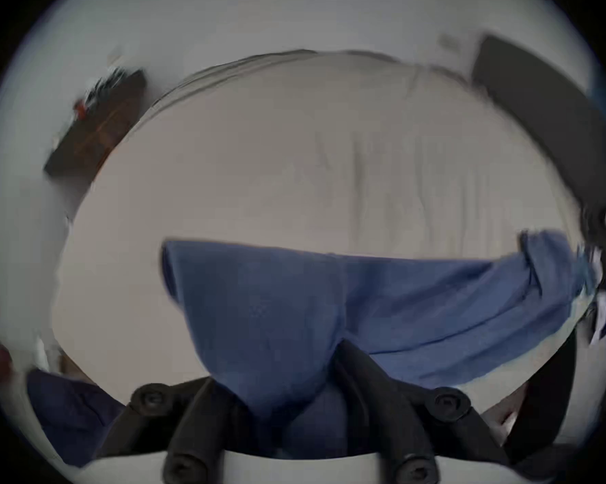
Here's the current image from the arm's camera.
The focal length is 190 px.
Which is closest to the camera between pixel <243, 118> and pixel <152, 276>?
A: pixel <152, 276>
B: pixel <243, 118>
A
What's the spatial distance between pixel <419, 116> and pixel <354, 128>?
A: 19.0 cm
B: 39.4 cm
A
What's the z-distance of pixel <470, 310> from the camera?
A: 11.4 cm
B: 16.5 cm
B
